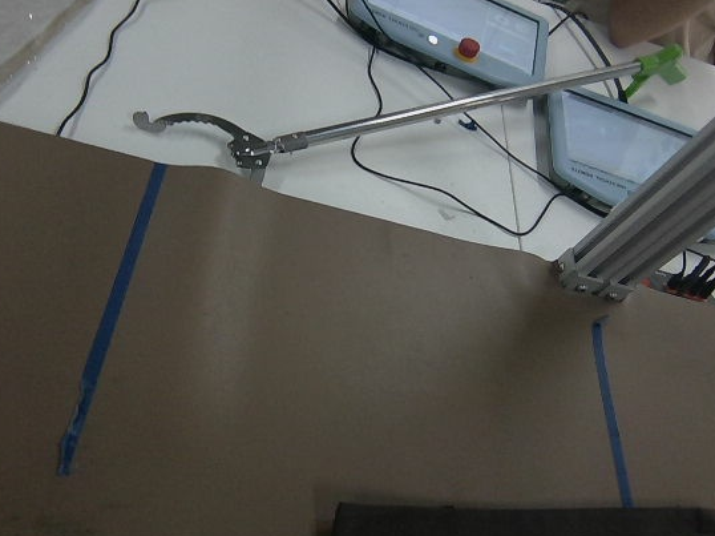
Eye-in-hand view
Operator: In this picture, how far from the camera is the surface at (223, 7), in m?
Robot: 0.812 m
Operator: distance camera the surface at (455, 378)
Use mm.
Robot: 482 mm
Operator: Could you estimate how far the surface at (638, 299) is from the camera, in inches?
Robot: 23.6 in
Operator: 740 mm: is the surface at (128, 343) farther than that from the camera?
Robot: No
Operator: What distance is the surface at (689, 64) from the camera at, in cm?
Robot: 117.0 cm
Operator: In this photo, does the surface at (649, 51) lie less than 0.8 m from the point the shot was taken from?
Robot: No
